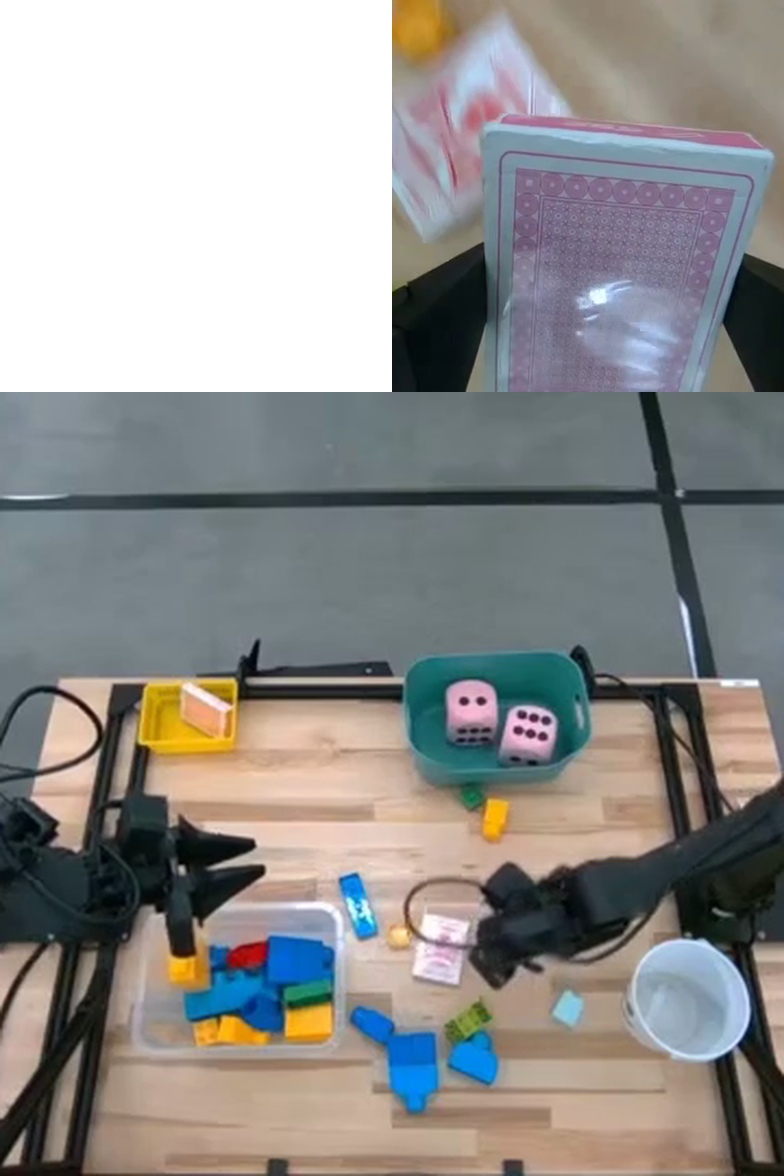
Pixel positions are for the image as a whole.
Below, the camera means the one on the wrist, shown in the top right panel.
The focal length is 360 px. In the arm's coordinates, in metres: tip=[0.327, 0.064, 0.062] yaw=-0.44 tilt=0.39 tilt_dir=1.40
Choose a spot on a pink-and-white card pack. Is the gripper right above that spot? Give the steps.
Pink-and-white card pack: pixel (625, 272)
Going straight down, the gripper lands at: (604, 257)
Gap right in the picture ≈ 0.005 m
Gap up in the picture ≈ -0.001 m
Picture right, in the arm's axes = (cos(yaw), sin(yaw)) = (cos(-0.44), sin(-0.44)) = (0.905, -0.426)
Picture up, in the arm's axes = (-sin(yaw), cos(yaw)) = (0.426, 0.905)
Move = gap right × picture right + gap up × picture up = 0.005 × (0.905, -0.426) + (-0.001) × (0.426, 0.905) = (0.004, -0.003) m
New position = tip + move = (0.327, 0.064) + (0.004, -0.003) = (0.331, 0.061) m
Distance to move = √(0.004² + (-0.003)²) = 0.005 m
Lined up (within 0.02 m)? 0.005 < 0.02, so yes
